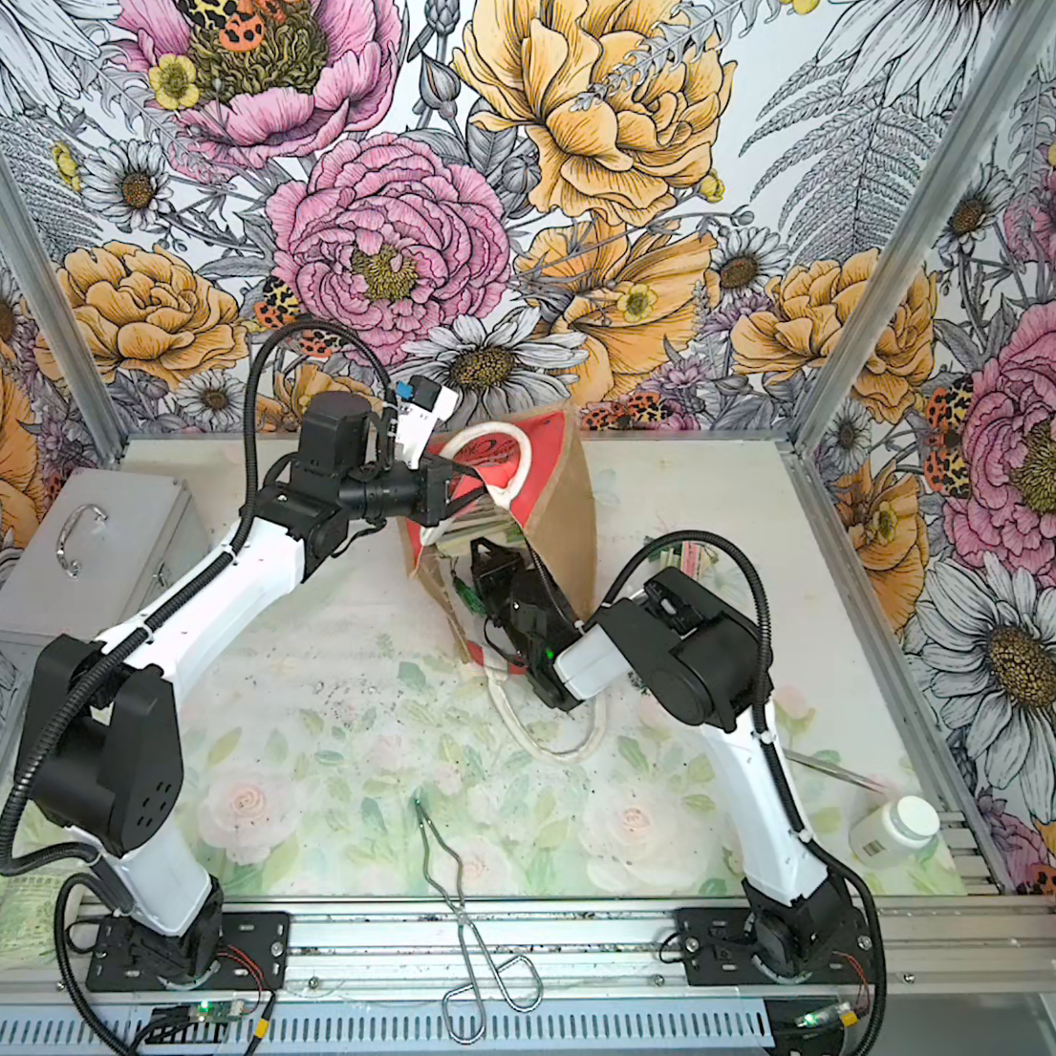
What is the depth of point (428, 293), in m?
1.065
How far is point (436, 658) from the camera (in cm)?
97.5
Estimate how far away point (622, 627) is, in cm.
63.8
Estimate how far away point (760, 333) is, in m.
1.119
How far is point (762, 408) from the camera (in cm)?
124.7
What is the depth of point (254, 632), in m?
0.999
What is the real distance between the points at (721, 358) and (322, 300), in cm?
63.5
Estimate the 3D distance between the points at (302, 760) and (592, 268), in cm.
77.3
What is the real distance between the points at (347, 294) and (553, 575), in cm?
52.5
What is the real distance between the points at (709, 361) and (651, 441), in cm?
16.3
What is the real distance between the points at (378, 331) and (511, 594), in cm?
49.0
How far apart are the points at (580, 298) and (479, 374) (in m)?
0.200
